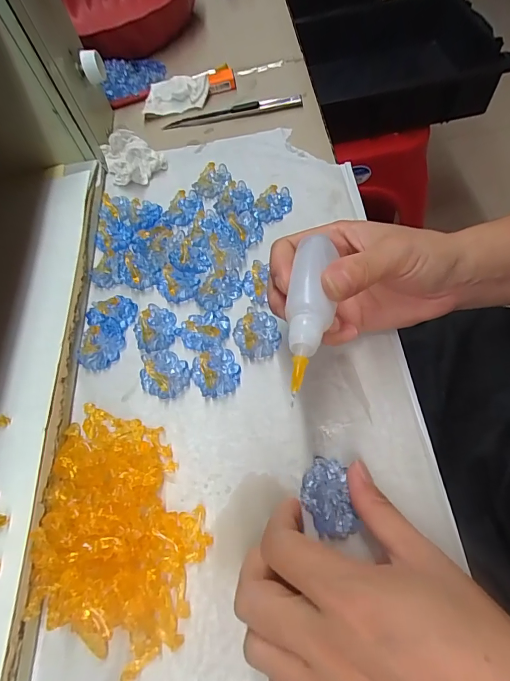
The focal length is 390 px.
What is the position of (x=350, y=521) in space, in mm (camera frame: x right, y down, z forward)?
(49, 94, 201)

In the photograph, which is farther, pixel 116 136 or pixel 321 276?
pixel 116 136

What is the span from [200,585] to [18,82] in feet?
1.241

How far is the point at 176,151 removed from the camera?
378mm

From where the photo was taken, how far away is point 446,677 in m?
0.133

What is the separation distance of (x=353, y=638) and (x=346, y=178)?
30.8cm

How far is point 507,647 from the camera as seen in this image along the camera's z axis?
13.6 centimetres

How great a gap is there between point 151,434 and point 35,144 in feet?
0.938

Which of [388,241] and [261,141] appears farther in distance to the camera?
[261,141]

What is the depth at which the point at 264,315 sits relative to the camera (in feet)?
0.893

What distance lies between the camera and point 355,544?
0.653ft

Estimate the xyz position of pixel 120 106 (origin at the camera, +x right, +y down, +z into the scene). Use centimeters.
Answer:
(-14.9, -25.8, 43.0)

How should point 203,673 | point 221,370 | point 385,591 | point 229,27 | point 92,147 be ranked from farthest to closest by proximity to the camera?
point 229,27
point 92,147
point 221,370
point 203,673
point 385,591

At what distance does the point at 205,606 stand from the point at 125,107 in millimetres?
468

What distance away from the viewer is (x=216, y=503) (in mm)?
218

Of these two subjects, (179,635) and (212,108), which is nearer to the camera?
(179,635)

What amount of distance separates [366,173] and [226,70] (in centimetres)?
37.9

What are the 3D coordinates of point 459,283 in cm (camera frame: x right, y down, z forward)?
(11.8, -3.3, 22.4)

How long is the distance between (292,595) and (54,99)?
0.381 m

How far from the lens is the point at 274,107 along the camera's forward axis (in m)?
0.381

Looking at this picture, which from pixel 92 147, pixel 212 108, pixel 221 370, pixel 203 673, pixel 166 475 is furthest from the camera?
pixel 212 108

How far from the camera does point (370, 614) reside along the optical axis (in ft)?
0.462

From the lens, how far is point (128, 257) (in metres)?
0.294
